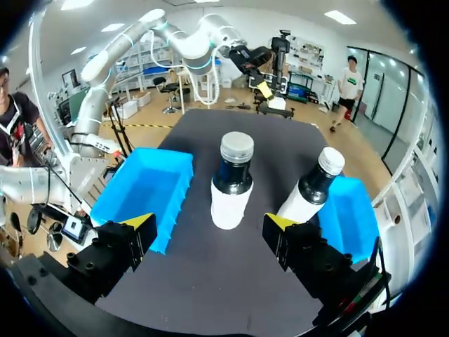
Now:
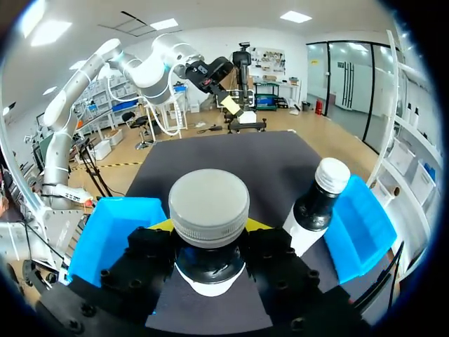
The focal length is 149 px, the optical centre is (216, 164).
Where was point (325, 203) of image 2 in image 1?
[323, 181]
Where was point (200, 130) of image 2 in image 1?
[228, 106]
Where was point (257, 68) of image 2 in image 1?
[295, 57]
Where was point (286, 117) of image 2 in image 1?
[314, 112]
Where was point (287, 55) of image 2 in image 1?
[326, 52]
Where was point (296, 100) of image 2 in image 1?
[327, 98]
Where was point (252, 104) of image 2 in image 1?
[284, 92]
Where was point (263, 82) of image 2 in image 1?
[298, 72]
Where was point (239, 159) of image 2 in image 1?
[263, 137]
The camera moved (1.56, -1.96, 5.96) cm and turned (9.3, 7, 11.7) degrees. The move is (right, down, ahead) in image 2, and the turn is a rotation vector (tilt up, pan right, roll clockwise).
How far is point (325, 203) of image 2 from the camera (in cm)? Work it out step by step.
Match in image 1: (323, 181)
Lens distortion: too large to triangulate
Depth by eye ~ 12.4 cm
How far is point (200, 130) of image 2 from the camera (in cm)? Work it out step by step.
Match in image 1: (228, 106)
Lens distortion: small
With the camera's turn undone = (228, 106) rotated by (-9.3, -7, -11.7) degrees = (201, 133)
Shift in y = 133 - 130 = 3 px, too small to triangulate
Depth by eye ~ 272.5 cm
